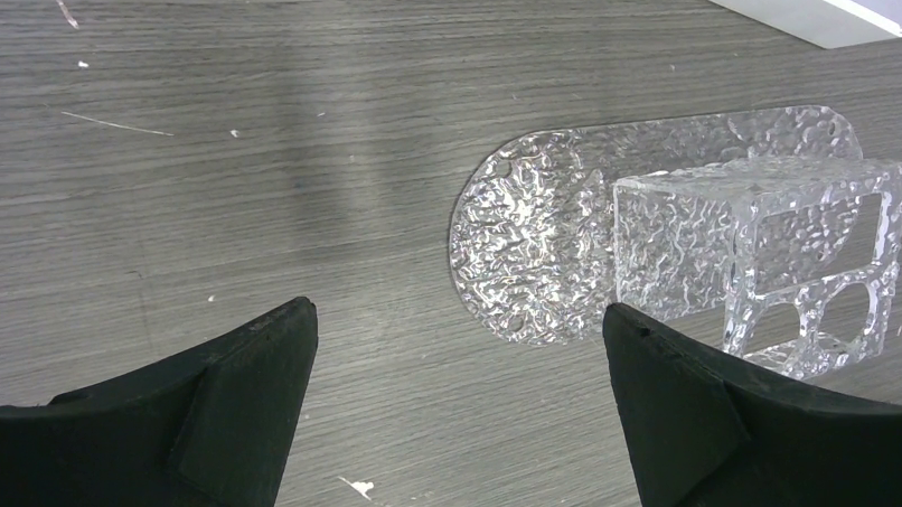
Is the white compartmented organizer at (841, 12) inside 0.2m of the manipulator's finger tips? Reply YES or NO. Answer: NO
